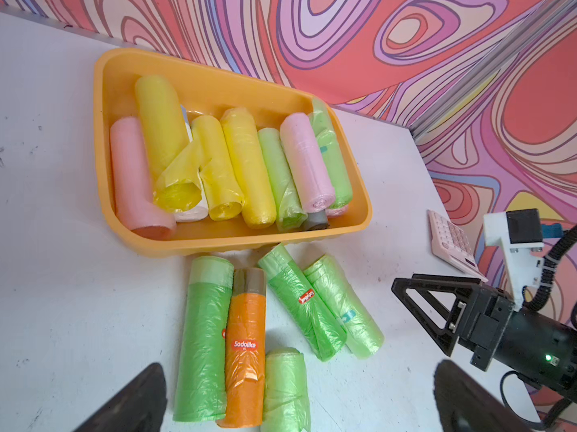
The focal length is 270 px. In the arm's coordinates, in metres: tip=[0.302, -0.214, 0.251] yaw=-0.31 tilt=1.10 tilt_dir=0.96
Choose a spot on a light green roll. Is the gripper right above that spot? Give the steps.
Light green roll: pixel (324, 274)
Where the gripper would land: (182, 394)
Offset right in the image ≈ 0.151 m
Offset up in the image ≈ 0.132 m
Image right, in the arm's axes = (cos(yaw), sin(yaw)) = (cos(-0.31), sin(-0.31)) = (0.952, -0.305)
Image up, in the arm's axes = (-sin(yaw), cos(yaw)) = (0.305, 0.952)
Move = offset right × image right + offset up × image up = 0.151 × (0.952, -0.305) + 0.132 × (0.305, 0.952) = (0.184, 0.080) m
Target = tip + move = (0.302, -0.214) + (0.184, 0.080) = (0.486, -0.134) m
Distance to move = √(0.184² + 0.080²) = 0.201 m
Lined up (within 0.02 m)? 0.201 ≥ 0.02, so no
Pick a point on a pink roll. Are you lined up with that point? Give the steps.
Pink roll: pixel (300, 142)
Where the gripper would land: (182, 394)
Offset right in the image ≈ 0.085 m
Offset up in the image ≈ 0.282 m
Image right, in the arm's axes = (cos(yaw), sin(yaw)) = (cos(-0.31), sin(-0.31)) = (0.952, -0.305)
Image up, in the arm's axes = (-sin(yaw), cos(yaw)) = (0.305, 0.952)
Move = offset right × image right + offset up × image up = 0.085 × (0.952, -0.305) + 0.282 × (0.305, 0.952) = (0.167, 0.243) m
Target = tip + move = (0.302, -0.214) + (0.167, 0.243) = (0.469, 0.029) m
Distance to move = √(0.167² + 0.243²) = 0.295 m
Lined up (within 0.02 m)? 0.295 ≥ 0.02, so no
